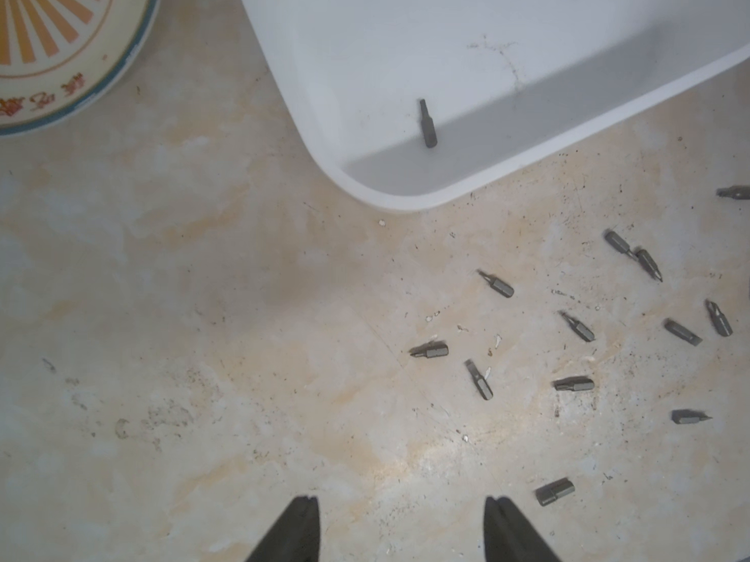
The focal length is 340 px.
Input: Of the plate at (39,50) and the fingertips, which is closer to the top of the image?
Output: The plate at (39,50).
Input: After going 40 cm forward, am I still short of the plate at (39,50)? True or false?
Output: False.
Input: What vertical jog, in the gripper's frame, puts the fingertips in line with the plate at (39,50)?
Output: 12.1 cm up.
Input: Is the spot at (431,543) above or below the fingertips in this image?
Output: Below.
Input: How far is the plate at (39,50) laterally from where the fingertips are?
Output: 19.2 cm to the left.
